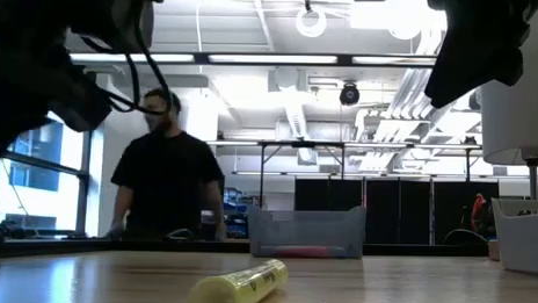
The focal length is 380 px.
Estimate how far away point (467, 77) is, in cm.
37.0
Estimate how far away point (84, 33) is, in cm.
35.2
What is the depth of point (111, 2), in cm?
32.2
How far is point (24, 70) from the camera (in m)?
0.280
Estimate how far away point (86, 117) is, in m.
0.378
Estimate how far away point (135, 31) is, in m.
0.353
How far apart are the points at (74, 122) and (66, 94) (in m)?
0.112
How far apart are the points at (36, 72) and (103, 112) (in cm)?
10.7
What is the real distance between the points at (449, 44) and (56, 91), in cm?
33.0
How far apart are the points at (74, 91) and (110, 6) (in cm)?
8.1
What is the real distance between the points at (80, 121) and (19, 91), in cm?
8.2
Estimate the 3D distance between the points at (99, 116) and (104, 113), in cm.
0.8
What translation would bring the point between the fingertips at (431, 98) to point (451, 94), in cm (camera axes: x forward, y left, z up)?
0.3, -2.0, 0.4
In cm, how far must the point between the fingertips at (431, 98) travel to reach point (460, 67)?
4.1
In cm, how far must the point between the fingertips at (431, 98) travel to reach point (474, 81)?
4.4
